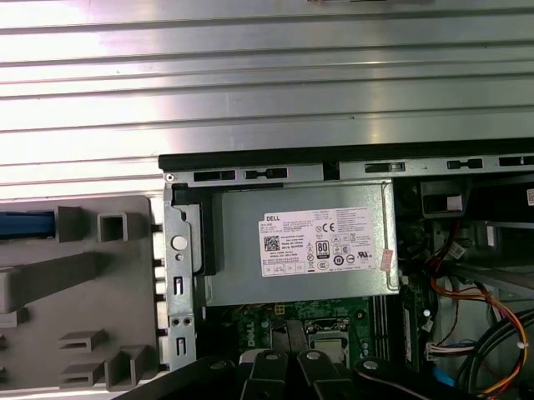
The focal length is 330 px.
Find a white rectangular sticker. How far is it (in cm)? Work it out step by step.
Position in the image: (315, 241)
Endpoints: (260, 245), (372, 237)
Apparent span = sqrt((372 - 260)^2 + (245 - 237)^2) = 112 px
Real span: about 7.6 cm
Depth = focal length * real span / apparent span = 330 * 7.6 / 112 = 22.4 cm
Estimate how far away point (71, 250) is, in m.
0.369
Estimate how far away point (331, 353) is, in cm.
35.2
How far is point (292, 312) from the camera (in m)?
0.358
